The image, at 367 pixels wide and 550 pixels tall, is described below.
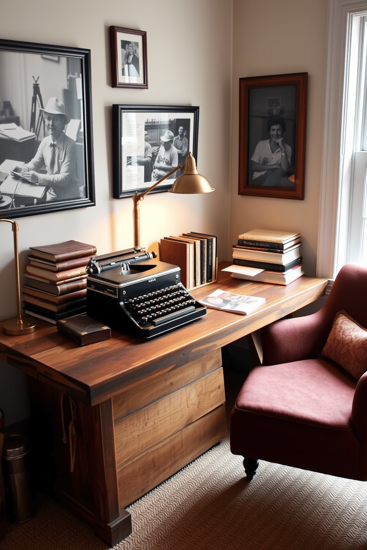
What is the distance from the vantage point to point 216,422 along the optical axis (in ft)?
8.57

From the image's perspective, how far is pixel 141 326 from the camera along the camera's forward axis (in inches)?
83.1

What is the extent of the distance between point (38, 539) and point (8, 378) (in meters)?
0.68

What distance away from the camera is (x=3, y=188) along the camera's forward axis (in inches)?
85.7

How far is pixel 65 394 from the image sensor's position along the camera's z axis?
82.7 inches

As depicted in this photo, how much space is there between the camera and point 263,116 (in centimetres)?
305

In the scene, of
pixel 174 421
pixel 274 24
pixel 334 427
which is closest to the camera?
pixel 334 427

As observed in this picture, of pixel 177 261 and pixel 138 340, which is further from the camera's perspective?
pixel 177 261

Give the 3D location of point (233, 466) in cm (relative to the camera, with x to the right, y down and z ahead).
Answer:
(24, 90, 251)

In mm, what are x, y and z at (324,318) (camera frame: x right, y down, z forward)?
(695, 216, 2645)

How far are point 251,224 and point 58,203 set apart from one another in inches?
52.0

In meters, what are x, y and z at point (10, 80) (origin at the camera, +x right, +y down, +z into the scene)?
(-0.68, -0.77, 2.12)

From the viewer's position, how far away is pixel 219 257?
11.1ft

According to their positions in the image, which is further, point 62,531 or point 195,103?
point 195,103

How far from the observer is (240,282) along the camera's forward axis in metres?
2.90

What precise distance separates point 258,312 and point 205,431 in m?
0.64

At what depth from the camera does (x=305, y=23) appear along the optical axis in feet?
9.21

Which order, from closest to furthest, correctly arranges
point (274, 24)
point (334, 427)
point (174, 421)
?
1. point (334, 427)
2. point (174, 421)
3. point (274, 24)

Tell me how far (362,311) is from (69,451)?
1460 millimetres

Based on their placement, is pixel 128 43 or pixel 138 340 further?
pixel 128 43

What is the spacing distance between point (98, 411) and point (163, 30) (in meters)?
1.92

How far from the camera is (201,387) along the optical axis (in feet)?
8.13

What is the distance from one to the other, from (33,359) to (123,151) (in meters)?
1.15
